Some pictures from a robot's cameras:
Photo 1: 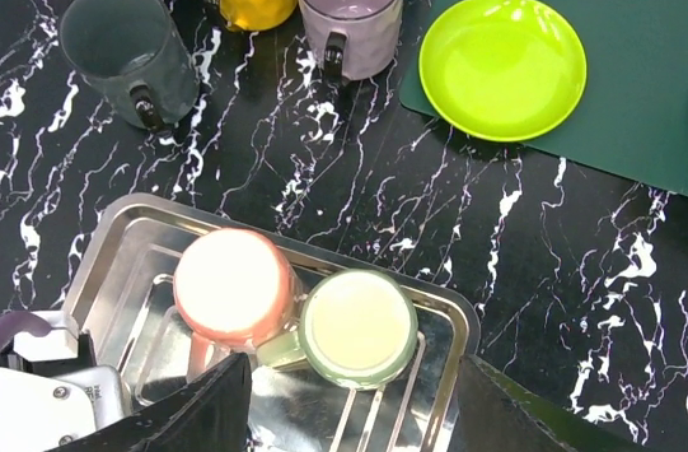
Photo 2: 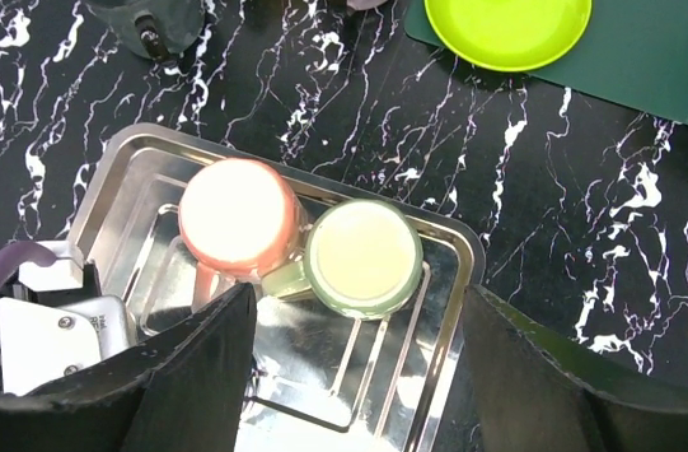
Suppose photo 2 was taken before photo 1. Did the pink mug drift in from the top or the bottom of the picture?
The top.
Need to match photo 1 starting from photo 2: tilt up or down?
Up.
